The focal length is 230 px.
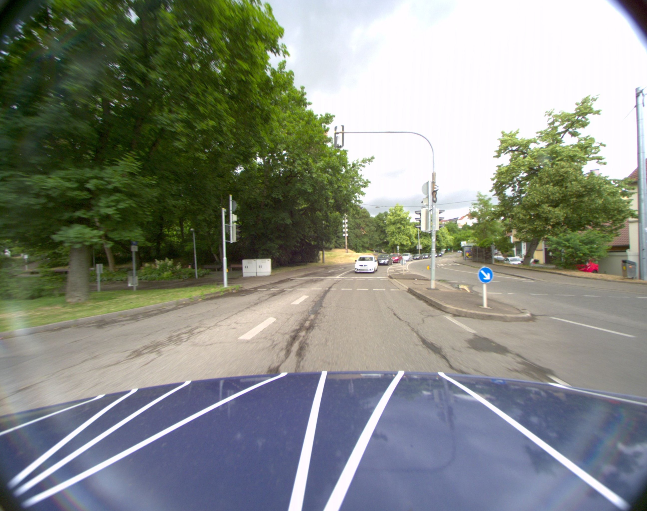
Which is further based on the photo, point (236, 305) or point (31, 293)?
point (31, 293)

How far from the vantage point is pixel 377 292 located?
9.96 metres

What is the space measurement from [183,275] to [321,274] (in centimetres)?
1113

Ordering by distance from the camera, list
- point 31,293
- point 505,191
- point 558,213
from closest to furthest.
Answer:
point 31,293 → point 558,213 → point 505,191

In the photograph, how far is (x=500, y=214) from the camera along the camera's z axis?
21.0 m

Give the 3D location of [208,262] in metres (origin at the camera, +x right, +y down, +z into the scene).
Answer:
(-17.61, 0.71, 34.47)

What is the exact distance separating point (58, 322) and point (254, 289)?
674 centimetres

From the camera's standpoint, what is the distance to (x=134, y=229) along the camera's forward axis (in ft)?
30.1

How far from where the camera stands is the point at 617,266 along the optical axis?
12690 mm

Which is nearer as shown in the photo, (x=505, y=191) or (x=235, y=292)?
(x=235, y=292)

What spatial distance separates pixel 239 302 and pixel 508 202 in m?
24.0

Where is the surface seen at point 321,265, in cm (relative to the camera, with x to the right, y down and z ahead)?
(-43, 96, 3047)

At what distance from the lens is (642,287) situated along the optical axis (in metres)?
10.5

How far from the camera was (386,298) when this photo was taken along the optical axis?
8581 mm

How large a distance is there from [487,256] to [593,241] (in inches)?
519

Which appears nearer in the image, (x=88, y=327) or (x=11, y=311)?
(x=88, y=327)

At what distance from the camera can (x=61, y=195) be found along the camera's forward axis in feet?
22.4

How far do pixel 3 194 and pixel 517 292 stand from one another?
18.1 metres

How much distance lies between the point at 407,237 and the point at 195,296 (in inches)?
2331

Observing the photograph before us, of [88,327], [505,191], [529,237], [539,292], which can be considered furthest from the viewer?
[505,191]

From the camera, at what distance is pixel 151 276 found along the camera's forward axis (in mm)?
18588

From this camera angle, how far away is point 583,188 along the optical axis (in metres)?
13.2

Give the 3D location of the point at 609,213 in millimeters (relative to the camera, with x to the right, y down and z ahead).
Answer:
(17024, -2636, 13576)
